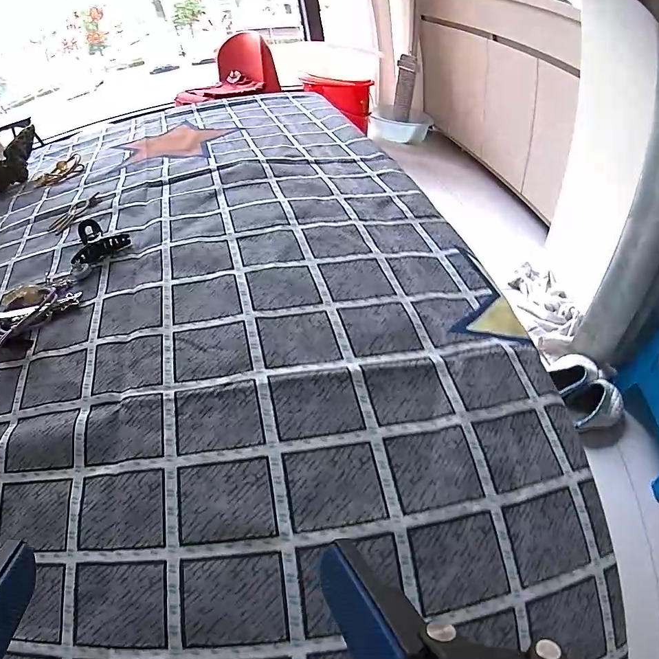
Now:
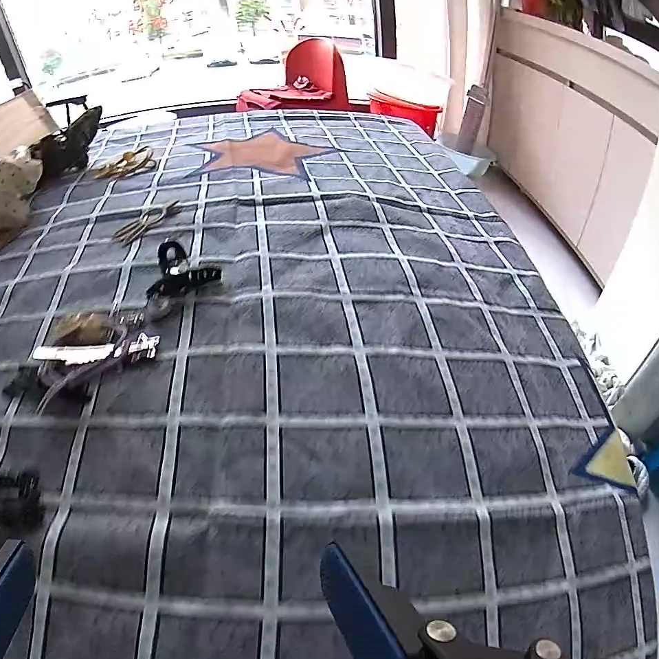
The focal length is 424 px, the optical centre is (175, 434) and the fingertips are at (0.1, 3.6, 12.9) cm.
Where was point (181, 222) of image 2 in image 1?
[102, 208]
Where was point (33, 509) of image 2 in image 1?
out of view
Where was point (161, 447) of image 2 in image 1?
[84, 364]
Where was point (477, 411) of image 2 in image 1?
[347, 297]
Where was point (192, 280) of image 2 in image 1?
[107, 247]
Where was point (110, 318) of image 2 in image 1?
[44, 285]
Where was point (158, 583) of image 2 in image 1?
[82, 457]
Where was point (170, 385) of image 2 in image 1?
[90, 321]
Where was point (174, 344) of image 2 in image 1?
[94, 294]
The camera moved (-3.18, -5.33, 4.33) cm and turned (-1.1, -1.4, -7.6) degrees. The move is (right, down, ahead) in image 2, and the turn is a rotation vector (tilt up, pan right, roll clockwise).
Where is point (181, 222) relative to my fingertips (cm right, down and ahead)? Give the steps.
In image 1: (102, 208)
Lens distortion: too large to triangulate
Depth ~ 27.2 cm
Right of the camera ~ 0.4 cm
Down from the camera ~ -15.0 cm
From the fingertips = (right, down, depth) - fingertips = (0.4, -15.0, 27.2) - (0.1, 3.6, 12.9) = (0.3, -18.6, 14.3) cm
Between the fingers? no
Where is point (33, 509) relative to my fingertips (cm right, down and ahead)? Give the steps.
In image 1: out of view, so can't triangulate
Depth ~ 16.7 cm
Right of the camera ~ -5.9 cm
Down from the camera ~ 3.1 cm
From the fingertips = (right, down, depth) - fingertips = (-5.9, 3.1, 16.7) - (0.1, 3.6, 12.9) = (-6.0, -0.5, 3.8) cm
Between the fingers? no
